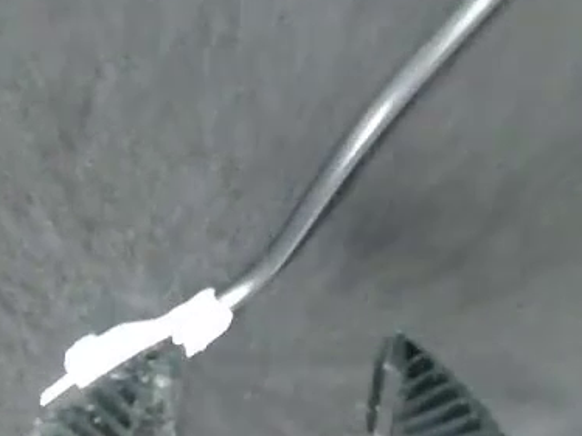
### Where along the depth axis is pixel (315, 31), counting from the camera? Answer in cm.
about 13.0 centimetres

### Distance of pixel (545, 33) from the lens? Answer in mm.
about 130 millimetres

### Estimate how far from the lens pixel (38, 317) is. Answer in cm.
about 16.7 centimetres

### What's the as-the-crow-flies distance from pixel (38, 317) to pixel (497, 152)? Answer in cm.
about 11.1 centimetres

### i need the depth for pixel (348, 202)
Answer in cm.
about 14.8 centimetres

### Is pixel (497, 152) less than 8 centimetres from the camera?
no

